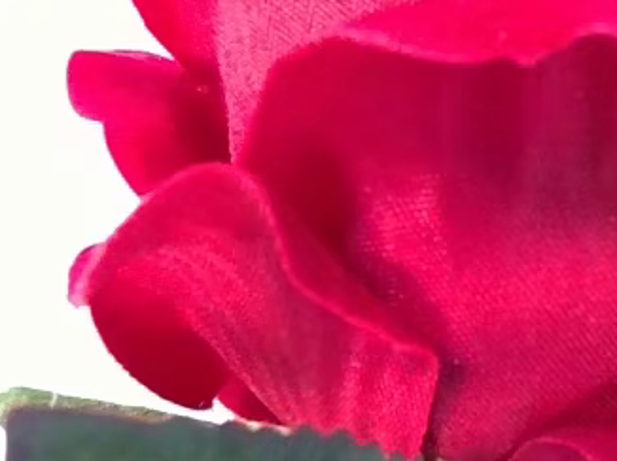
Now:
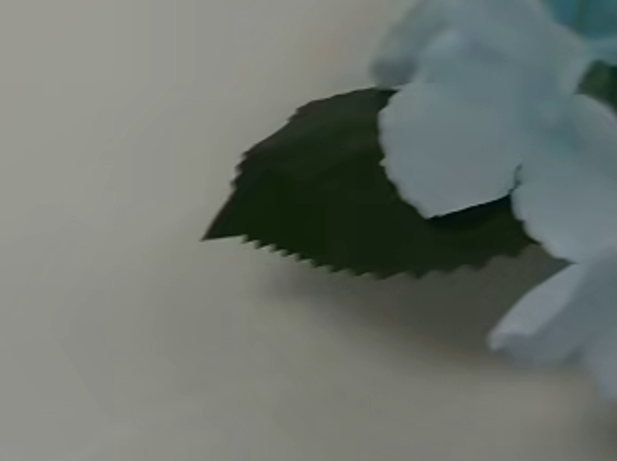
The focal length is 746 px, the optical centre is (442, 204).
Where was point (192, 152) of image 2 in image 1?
out of view
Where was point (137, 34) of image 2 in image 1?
out of view
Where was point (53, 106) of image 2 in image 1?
out of view
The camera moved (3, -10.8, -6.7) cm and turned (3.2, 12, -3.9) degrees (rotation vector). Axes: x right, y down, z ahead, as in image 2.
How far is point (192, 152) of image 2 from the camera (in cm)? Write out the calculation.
Match in image 1: out of view, so can't triangulate
Depth ≈ 20.5 cm
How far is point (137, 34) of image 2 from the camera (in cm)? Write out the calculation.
Match in image 1: out of view, so can't triangulate
Depth ≈ 21.0 cm
